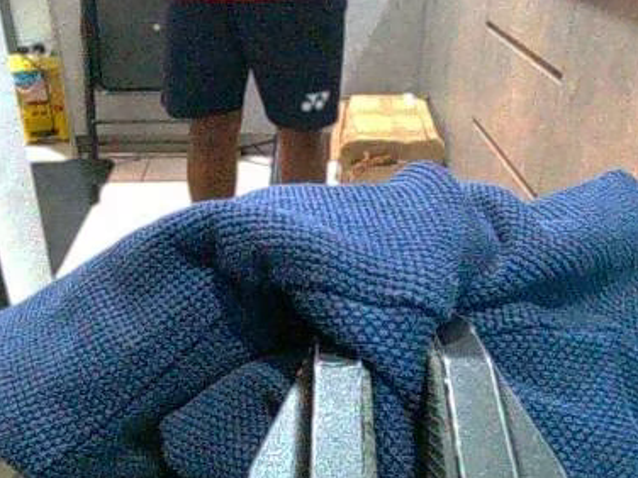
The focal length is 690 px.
### Less than 10 centimeters from the camera: is that where the spot at pixel (340, 387) is? (yes/no)
Yes.

### Which one's further back, the spot at pixel (523, 43) or the spot at pixel (216, 394)? Answer in a sentence.
Comparing how far the spot at pixel (523, 43) and the spot at pixel (216, 394) are from the camera, the farther is the spot at pixel (523, 43).

### How far into the scene is the spot at pixel (579, 161), counting from the camera, in centimeters? Answer in a sentence.
Looking through the camera, the spot at pixel (579, 161) is about 109.5 centimeters away.

### what depth is the spot at pixel (569, 260) at
(Unit: centimeters) Answer in a sentence.
The spot at pixel (569, 260) has a depth from the camera of 11.4 centimeters.

